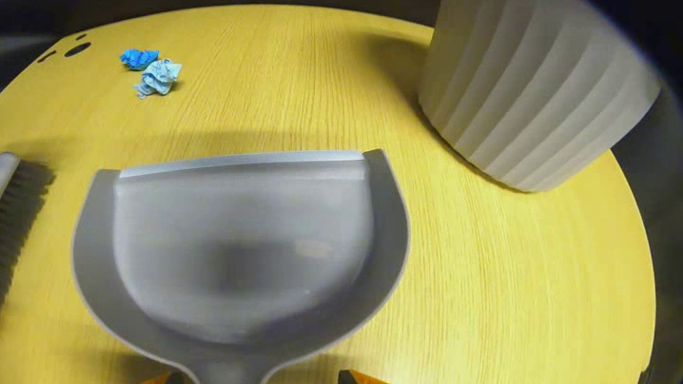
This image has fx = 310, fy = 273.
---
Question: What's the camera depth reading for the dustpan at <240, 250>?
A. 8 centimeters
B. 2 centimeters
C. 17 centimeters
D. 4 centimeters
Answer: C

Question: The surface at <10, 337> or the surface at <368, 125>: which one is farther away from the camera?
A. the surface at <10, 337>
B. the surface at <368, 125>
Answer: B

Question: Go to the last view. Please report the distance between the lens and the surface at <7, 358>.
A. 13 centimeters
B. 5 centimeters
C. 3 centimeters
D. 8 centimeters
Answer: D

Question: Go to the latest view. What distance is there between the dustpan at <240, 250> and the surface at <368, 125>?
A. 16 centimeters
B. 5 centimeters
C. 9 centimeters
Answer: A

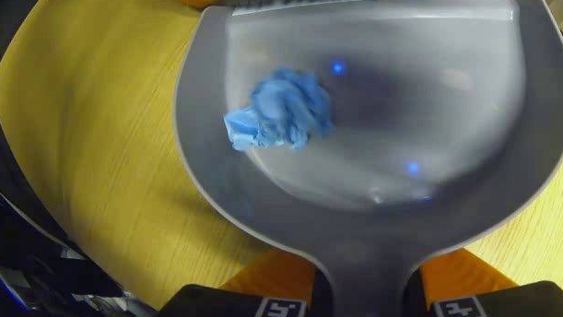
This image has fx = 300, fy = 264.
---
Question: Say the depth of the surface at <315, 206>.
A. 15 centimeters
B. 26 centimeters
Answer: A

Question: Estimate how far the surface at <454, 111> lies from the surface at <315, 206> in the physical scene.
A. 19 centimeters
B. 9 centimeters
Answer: B

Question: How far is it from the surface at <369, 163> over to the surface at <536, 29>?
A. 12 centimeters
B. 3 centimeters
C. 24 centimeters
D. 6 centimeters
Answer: A

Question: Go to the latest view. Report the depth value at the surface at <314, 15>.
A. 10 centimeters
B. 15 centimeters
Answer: B

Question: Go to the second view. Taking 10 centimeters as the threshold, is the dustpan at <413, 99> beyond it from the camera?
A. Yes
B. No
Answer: A

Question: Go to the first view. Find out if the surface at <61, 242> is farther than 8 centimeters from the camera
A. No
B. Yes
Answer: B

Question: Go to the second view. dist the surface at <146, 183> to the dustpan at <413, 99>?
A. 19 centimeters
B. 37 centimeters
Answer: A

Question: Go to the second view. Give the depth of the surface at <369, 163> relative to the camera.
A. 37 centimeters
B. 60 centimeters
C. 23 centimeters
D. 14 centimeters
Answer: D

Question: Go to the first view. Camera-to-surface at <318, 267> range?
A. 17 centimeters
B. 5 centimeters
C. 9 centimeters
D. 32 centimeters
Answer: A

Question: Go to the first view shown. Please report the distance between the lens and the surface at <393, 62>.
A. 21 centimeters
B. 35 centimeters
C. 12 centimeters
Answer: B

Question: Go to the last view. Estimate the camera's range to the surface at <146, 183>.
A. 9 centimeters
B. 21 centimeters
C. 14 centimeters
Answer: B

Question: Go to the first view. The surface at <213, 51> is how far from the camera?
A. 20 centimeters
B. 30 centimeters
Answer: B

